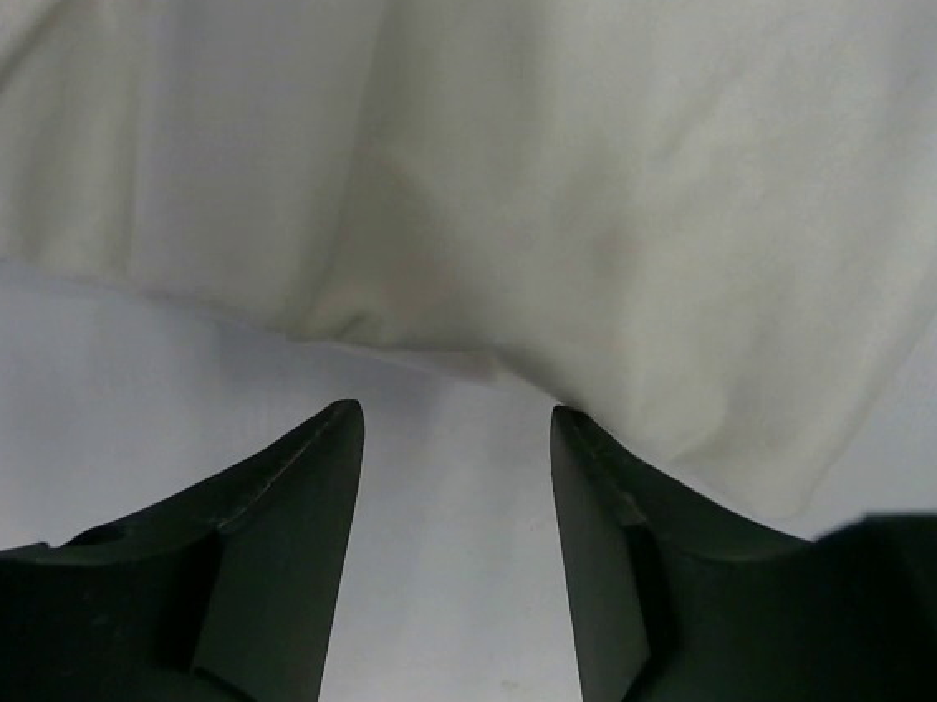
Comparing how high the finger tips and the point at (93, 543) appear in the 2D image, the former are higher.
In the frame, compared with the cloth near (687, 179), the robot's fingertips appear lower.
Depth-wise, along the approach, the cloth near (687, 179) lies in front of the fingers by 7 centimetres.
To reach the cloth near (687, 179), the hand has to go right.
